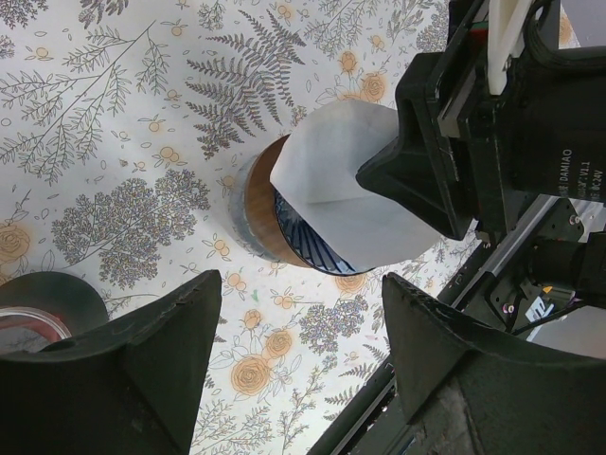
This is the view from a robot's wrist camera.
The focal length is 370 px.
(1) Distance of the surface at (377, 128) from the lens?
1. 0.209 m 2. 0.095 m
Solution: 1.
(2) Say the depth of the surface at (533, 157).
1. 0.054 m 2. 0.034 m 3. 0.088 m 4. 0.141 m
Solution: 4.
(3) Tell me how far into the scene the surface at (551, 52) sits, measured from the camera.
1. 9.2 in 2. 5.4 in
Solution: 2.
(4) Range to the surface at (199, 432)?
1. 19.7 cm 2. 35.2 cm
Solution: 2.
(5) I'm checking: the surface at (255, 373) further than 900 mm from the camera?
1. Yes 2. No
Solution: 2.
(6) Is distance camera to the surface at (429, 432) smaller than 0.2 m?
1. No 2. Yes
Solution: 2.
